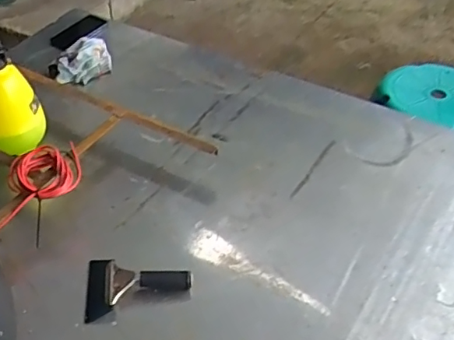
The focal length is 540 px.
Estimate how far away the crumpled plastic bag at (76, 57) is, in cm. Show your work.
Opposite edges: (49, 66), (112, 65)
True span ≈ 16.0 cm
Span in pixels = √((112 - 49)² + (66 - 65)²) = 63 px
Distance from the camera = focal length × true span / span in pixels = 540 × 16.0 / 63 = 137.1 cm
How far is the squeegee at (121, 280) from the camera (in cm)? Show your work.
Opposite edges: (86, 289), (190, 288)
True span ≈ 17.1 cm
Span in pixels = √((190 - 86)² + (289 - 288)²) = 104 px
Distance from the camera = focal length × true span / span in pixels = 540 × 17.1 / 104 = 88.8 cm
